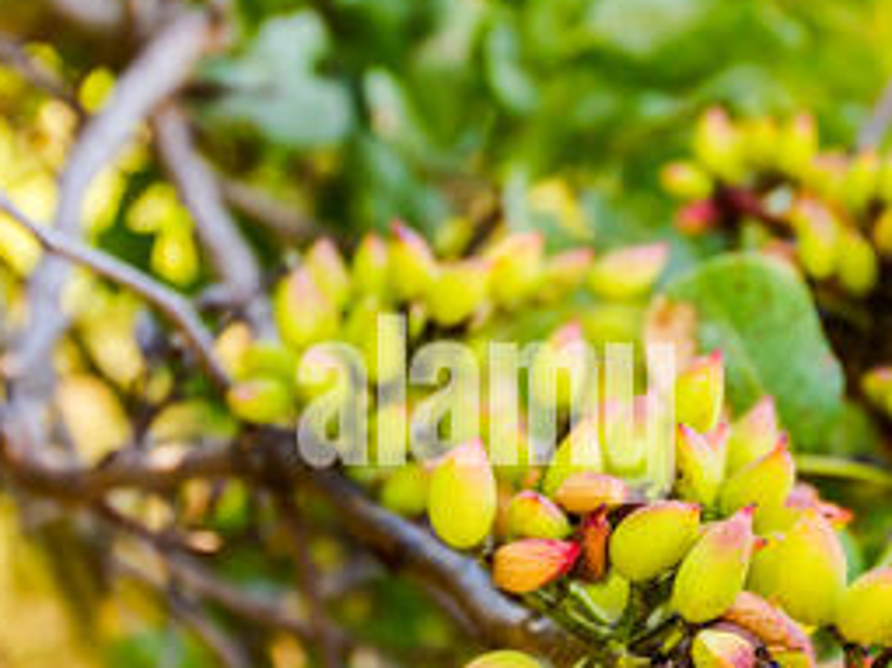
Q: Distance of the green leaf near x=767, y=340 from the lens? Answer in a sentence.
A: In this image, the depth of the green leaf near x=767, y=340 is roughly 17.9 in.
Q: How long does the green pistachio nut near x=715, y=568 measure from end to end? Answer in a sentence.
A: In the real world, the longest dimension of the green pistachio nut near x=715, y=568 is about 0.8 in.
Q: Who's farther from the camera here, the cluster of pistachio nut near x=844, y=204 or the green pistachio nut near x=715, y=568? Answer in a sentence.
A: Of the pair the cluster of pistachio nut near x=844, y=204 and the green pistachio nut near x=715, y=568, the one farther out is the cluster of pistachio nut.
